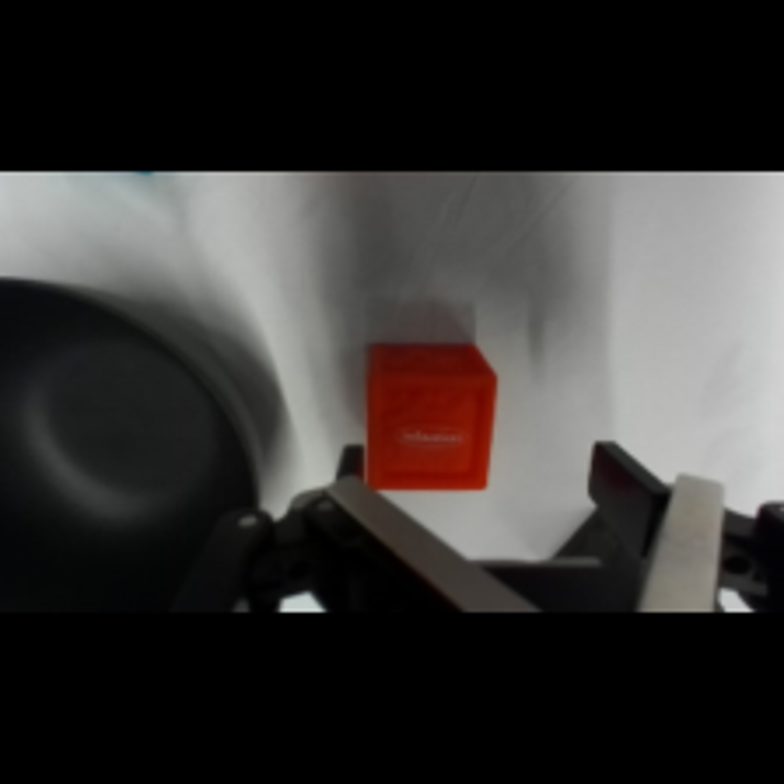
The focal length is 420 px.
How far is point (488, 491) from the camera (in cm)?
25.7
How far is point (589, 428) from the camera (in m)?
0.244
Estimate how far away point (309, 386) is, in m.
0.232
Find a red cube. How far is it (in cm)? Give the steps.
Position in the image: (432, 411)
Edge pixels: (369, 418), (491, 418)
Size in pixels = 491 - 369 = 122 px
True size ≈ 5.5 cm
Distance from the camera = focal length · true size / size in pixels = 420 · 5.5 / 122 = 18.9 cm
